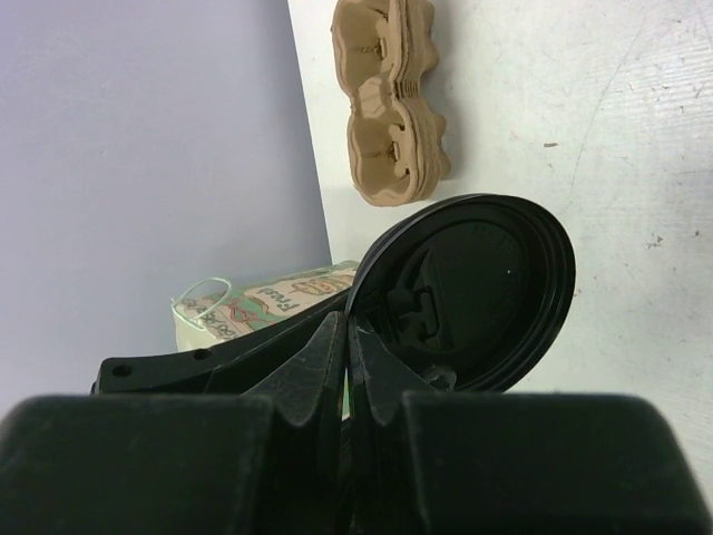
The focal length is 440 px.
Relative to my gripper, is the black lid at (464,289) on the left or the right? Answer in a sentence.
In this image, the black lid at (464,289) sits on the gripper's right.
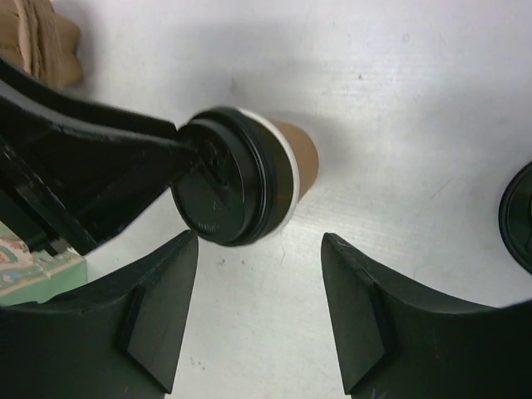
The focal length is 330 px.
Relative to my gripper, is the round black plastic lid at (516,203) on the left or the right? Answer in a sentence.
In this image, the round black plastic lid at (516,203) sits on the gripper's right.
